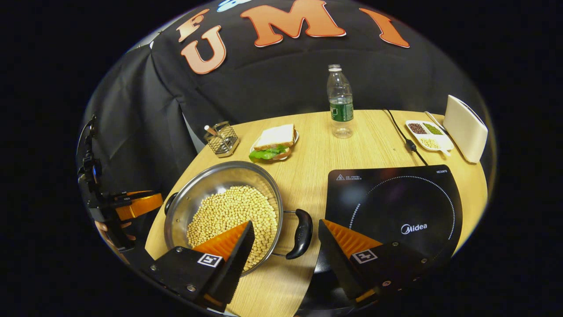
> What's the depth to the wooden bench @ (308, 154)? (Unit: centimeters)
Close to 35.4 centimeters.
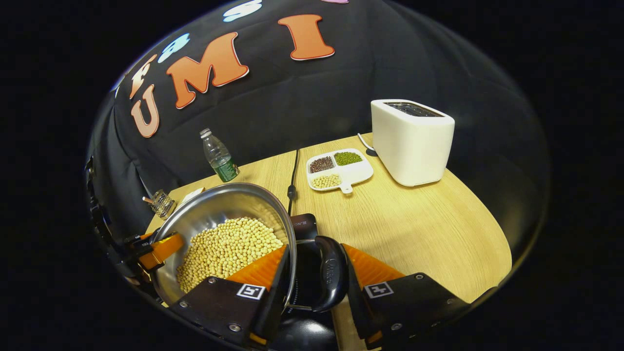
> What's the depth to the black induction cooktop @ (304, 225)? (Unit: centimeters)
Close to 21.2 centimeters.
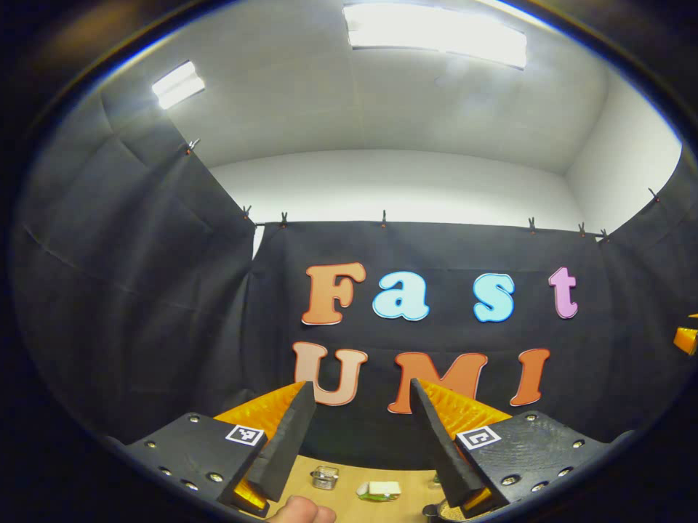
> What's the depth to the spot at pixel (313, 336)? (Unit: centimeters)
Close to 57.1 centimeters.
